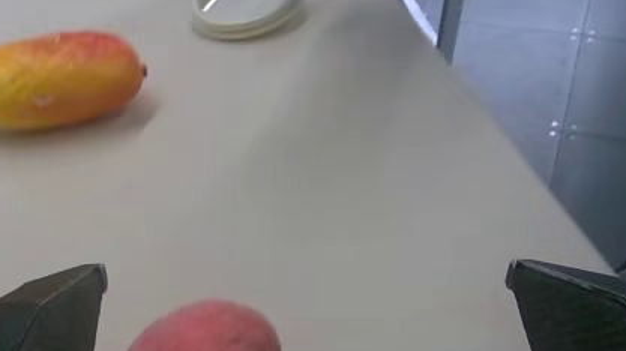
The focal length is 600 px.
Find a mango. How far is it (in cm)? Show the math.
Pixel: (65, 78)
Edges: (38, 38), (56, 126)
Size in the image = √((56 − 38)² + (126 − 38)²) = 90 px
Actual size ≈ 5.0 cm
Distance = focal length × actual size / size in the image = 600 × 5.0 / 90 = 33.3 cm
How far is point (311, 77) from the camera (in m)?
0.367
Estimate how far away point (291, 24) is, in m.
0.414
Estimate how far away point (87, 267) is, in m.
0.094
